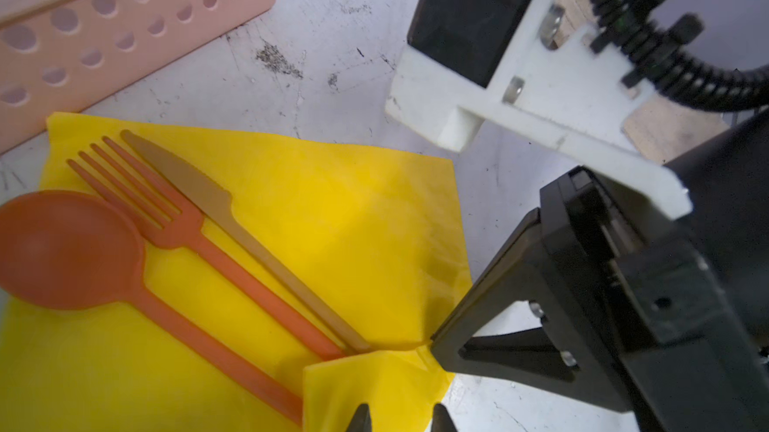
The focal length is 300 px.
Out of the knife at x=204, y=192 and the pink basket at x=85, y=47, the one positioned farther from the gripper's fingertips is the pink basket.
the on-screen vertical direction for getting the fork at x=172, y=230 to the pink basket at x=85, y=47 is up
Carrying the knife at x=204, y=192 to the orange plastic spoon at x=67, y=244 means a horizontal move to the left in the frame.
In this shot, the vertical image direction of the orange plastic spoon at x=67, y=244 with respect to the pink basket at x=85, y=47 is down.
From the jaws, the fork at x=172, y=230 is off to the left as seen in the photo.
